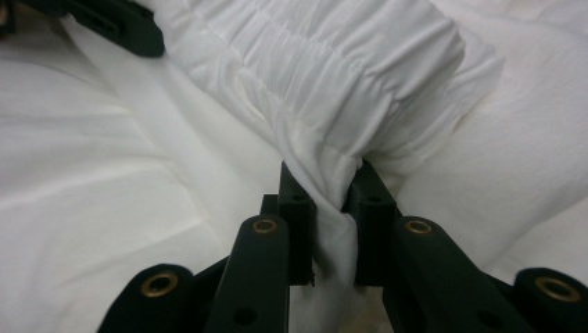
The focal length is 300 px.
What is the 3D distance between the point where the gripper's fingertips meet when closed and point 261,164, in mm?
24

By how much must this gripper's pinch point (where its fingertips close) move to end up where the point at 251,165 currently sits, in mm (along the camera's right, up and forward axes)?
(-26, 7, 10)

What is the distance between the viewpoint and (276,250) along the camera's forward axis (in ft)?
0.204

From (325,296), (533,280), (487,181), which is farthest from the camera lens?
(487,181)

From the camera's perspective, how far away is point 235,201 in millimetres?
127

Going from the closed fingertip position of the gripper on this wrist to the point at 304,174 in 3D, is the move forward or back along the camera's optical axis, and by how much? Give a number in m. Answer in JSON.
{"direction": "back", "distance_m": 0.027}

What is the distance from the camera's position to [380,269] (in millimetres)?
77

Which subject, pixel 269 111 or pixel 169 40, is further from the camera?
pixel 169 40

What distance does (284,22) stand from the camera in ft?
0.319

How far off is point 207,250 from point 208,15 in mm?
96

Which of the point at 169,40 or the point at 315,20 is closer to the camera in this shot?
the point at 315,20

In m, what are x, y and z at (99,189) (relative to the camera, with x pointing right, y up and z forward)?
(-0.096, -0.011, 0.148)

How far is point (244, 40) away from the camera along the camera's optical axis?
108mm

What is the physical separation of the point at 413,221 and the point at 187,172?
0.109 meters

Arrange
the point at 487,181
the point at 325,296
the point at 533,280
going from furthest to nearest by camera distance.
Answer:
1. the point at 487,181
2. the point at 325,296
3. the point at 533,280

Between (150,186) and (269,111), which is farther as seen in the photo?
(150,186)

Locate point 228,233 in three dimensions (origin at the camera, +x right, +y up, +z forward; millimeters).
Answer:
(-27, -28, 126)

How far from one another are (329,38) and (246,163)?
6.0cm

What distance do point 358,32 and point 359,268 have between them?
0.064 metres

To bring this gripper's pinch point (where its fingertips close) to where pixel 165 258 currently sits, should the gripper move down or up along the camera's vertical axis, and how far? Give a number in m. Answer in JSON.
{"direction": "down", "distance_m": 0.032}

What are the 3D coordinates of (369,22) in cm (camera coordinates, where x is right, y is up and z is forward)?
(2.1, 4.0, 8.4)

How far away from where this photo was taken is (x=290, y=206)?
0.249ft

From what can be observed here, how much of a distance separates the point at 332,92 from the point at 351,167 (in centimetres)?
2.2

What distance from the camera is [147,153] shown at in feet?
0.529

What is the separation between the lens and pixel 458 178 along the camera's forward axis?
0.127 metres

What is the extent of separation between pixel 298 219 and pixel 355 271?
0.068 ft

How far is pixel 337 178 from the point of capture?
0.286 feet
